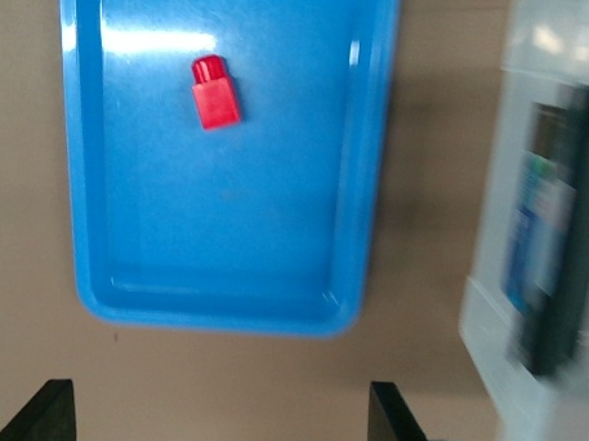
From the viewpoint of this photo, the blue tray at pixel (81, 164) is 16.6 inches away.
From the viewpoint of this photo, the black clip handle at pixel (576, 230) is 11.3 inches away.
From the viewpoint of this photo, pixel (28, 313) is 19.0 inches away.
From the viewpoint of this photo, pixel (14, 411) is 20.4 inches away.
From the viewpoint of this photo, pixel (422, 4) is 16.4 inches away.
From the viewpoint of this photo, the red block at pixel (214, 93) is 15.9 inches away.
